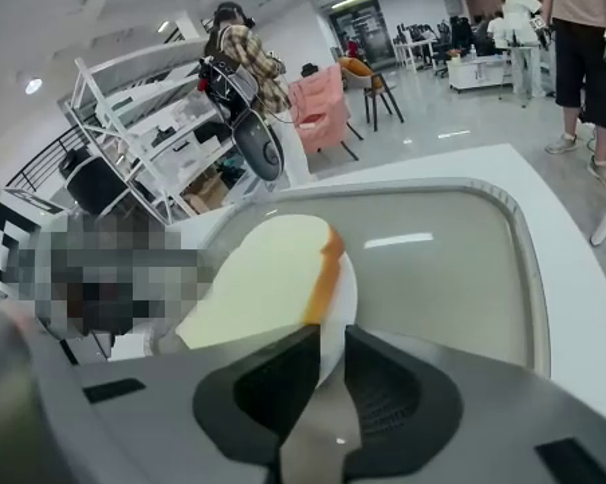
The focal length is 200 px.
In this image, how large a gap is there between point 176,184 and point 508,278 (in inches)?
79.78

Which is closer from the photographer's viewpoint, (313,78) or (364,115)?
(313,78)

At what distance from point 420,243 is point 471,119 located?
243.5 cm

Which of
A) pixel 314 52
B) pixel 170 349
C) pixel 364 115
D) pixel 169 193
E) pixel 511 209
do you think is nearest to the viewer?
pixel 511 209

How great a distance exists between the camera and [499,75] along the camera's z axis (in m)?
1.442

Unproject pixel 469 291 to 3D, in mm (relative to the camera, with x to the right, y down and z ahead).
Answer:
(102, 33, 100)

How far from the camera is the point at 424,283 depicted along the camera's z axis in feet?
0.395

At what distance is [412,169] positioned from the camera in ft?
0.659

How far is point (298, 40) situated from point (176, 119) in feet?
14.814

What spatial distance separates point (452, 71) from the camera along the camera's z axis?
1.841 meters

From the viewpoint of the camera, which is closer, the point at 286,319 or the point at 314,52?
the point at 286,319

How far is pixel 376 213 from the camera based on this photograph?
7.25 inches

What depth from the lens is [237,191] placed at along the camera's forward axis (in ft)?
7.016

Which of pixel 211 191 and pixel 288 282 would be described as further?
pixel 211 191

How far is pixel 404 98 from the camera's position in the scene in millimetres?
2515

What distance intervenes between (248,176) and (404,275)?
2457mm

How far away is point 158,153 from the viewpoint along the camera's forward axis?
144.5 cm

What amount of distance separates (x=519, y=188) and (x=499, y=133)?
2074mm

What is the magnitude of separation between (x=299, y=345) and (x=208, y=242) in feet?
0.866

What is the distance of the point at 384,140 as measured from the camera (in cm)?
189.2

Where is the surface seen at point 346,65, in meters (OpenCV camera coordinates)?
(0.404, -1.879, 1.667)

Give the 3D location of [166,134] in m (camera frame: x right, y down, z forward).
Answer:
(-1.218, -0.899, 1.500)

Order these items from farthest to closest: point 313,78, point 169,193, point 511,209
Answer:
point 313,78 > point 169,193 > point 511,209
